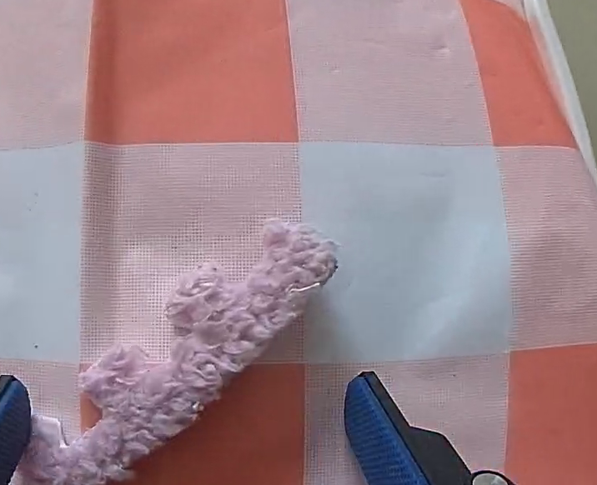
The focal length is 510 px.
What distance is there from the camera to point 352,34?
142 mm

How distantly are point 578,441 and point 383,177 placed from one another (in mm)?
96

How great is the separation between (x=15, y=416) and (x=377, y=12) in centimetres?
14.7

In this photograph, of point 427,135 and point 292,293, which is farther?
point 427,135

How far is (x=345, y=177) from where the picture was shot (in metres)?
0.133

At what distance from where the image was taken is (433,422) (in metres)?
0.124

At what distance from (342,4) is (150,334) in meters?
0.110

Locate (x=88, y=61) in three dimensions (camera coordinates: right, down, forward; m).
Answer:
(-0.056, -0.051, 0.127)

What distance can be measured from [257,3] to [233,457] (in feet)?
0.407

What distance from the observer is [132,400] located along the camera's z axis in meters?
0.104

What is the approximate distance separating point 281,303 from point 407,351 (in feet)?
0.119

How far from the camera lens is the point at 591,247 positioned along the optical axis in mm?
134

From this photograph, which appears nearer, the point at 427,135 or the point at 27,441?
the point at 27,441

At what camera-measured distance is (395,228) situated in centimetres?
13.2

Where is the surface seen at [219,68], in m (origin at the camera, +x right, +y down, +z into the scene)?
(-0.020, -0.047, 0.133)

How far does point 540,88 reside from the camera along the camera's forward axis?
0.481ft

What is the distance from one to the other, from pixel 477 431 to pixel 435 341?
0.090 feet

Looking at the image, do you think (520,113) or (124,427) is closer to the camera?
(124,427)

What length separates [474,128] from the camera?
5.49 inches

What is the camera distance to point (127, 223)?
12.2 cm

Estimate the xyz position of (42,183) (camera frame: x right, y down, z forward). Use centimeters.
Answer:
(-6.5, -1.6, 12.0)
